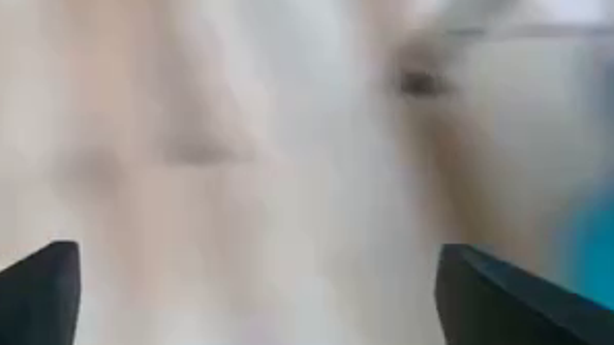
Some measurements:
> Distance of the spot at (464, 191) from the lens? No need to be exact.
I'd say 36 cm.
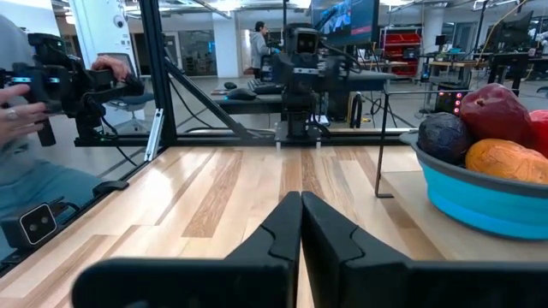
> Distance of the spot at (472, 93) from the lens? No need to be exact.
I'd say 33 cm.
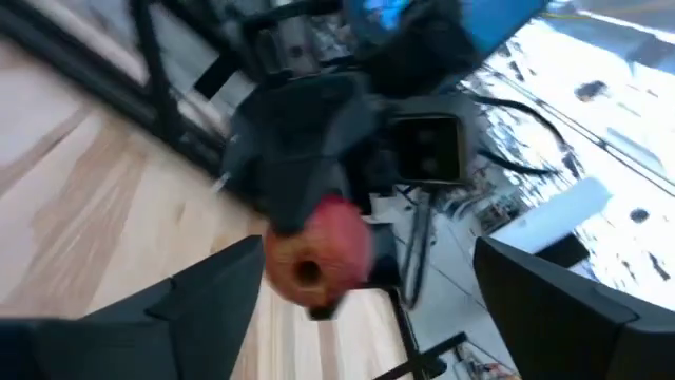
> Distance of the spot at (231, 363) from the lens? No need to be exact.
I'd say 8 cm.
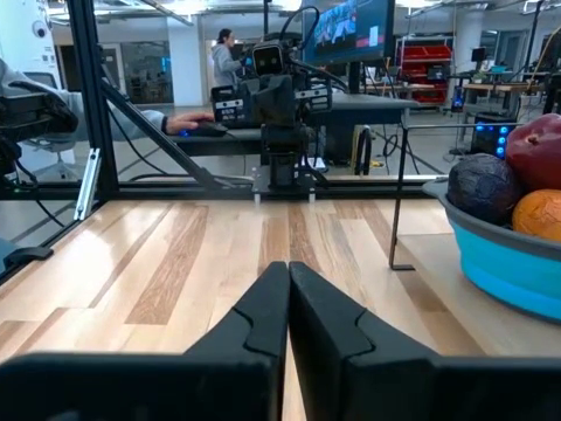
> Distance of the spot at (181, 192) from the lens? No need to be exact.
I'd say 76 cm.
